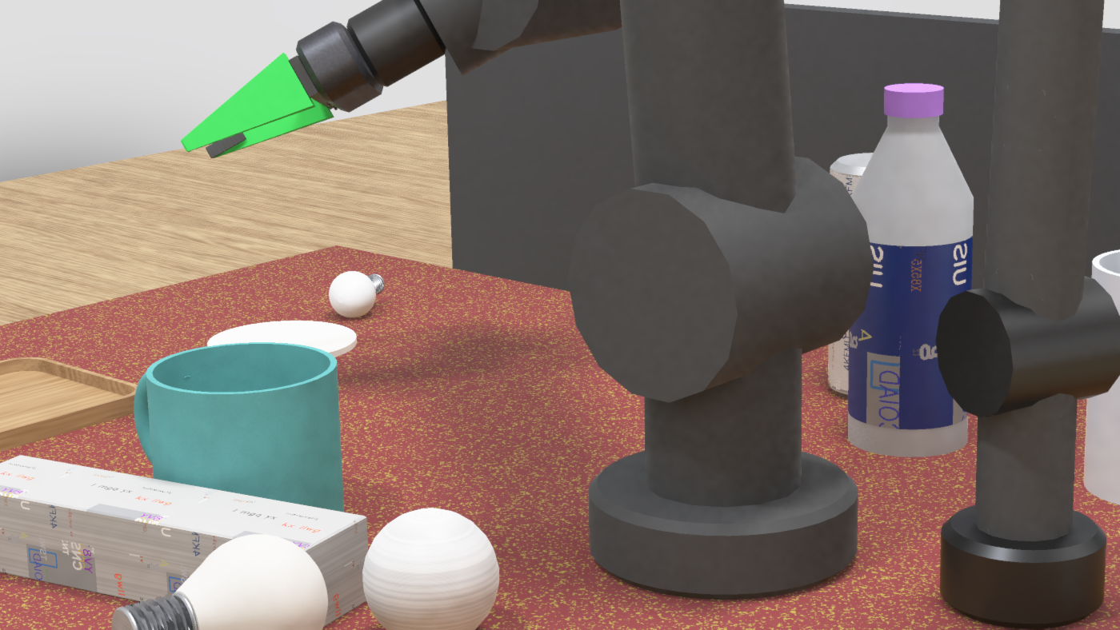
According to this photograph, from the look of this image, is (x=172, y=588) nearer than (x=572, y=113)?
Yes

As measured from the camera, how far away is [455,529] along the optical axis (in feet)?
2.954

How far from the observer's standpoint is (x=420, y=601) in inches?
34.99

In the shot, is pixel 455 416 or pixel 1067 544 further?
pixel 455 416

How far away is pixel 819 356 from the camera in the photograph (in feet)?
4.375

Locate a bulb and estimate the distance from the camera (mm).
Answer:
(354,293), 1431 mm

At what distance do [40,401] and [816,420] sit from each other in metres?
0.443

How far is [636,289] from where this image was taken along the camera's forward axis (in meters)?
0.950

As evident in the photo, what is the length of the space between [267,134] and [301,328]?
0.633 feet

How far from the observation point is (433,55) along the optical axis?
3.938ft

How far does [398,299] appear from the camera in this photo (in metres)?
1.493

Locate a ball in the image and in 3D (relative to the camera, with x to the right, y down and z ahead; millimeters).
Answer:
(430, 572), at (-52, 104, 888)

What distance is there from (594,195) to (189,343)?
381 mm

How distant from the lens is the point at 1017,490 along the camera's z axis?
0.918 meters

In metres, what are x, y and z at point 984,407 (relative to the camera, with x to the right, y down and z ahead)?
(0.175, 0.038, 0.908)

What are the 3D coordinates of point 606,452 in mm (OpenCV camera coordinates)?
(25, 73, 1161)

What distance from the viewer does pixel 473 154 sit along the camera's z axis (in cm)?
173.0

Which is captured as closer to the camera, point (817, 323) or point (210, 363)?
point (817, 323)

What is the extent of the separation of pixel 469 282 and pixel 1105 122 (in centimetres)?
44.8
